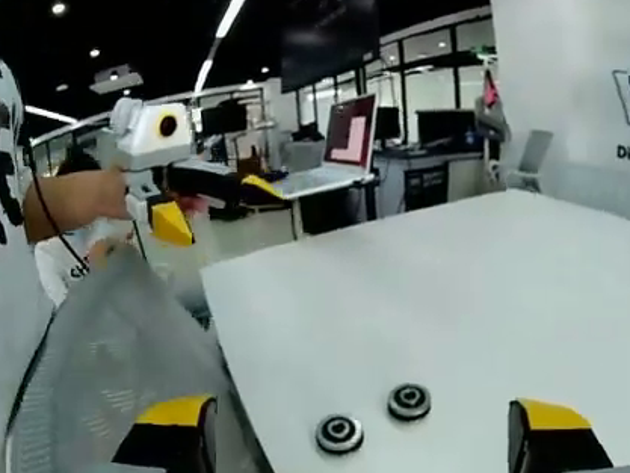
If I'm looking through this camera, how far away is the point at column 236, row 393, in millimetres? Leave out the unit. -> 296
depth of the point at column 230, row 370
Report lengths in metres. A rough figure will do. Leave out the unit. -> 0.33
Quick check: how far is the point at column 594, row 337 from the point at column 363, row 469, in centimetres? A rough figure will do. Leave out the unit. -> 30
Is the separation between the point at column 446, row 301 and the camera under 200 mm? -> Nope.
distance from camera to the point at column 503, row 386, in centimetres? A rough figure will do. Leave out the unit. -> 24
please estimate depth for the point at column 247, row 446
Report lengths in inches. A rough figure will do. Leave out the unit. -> 9
